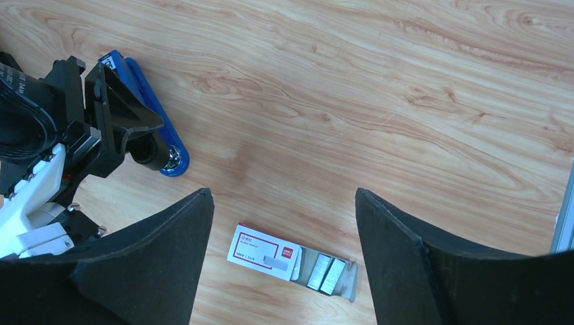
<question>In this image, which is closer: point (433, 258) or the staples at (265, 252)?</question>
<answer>point (433, 258)</answer>
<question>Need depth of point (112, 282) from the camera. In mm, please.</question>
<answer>64</answer>
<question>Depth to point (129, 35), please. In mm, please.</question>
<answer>352</answer>
